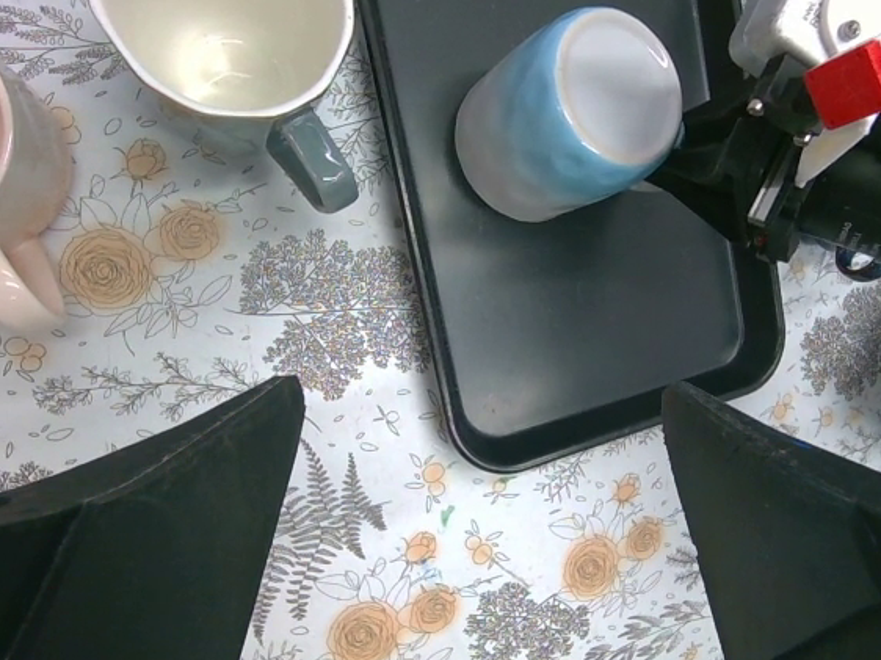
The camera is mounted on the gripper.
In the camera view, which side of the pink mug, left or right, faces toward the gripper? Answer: right
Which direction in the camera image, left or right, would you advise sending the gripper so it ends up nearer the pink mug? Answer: left
